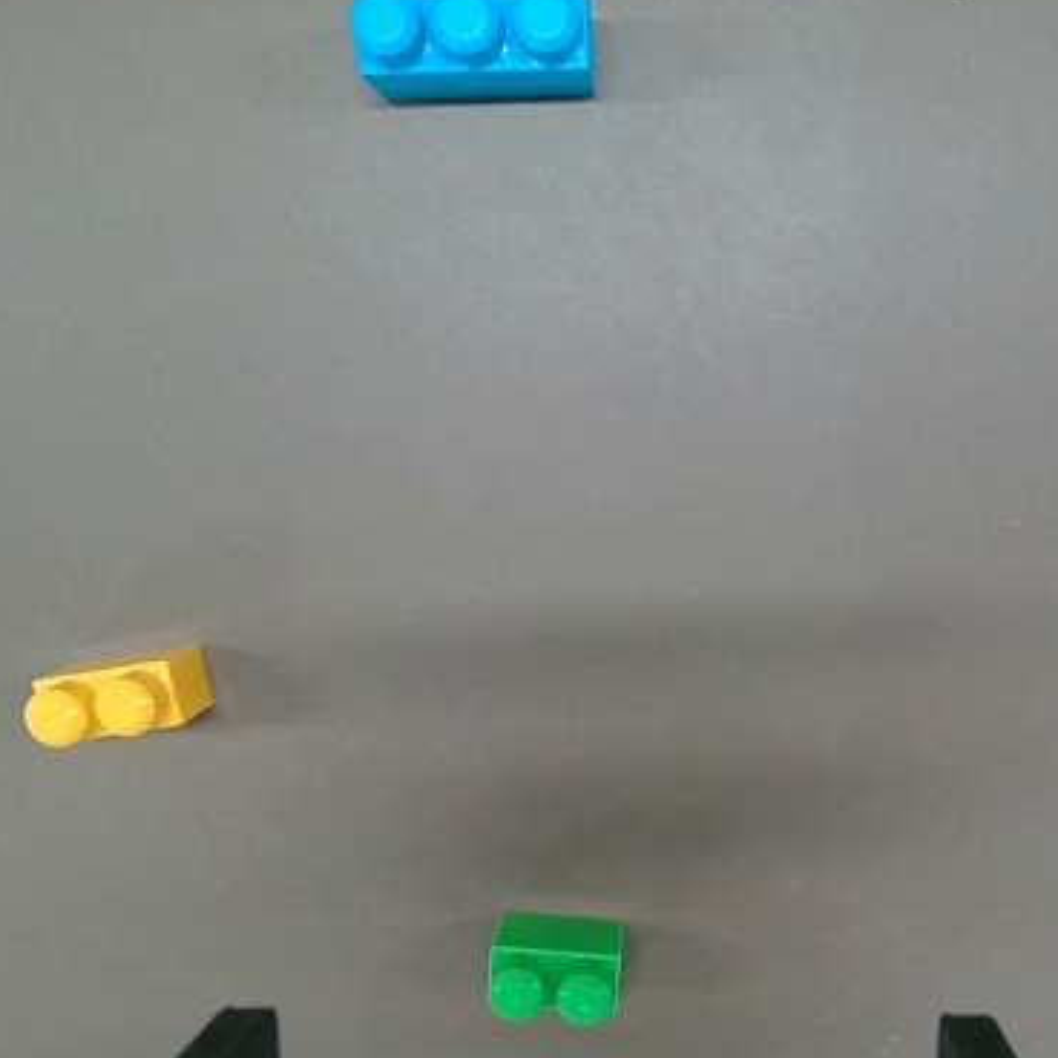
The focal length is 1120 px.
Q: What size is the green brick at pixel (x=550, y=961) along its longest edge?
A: It's 63 mm long.
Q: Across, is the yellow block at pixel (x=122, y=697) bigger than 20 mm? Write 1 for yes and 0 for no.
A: 1
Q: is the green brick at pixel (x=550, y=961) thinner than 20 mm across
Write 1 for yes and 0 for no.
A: 0
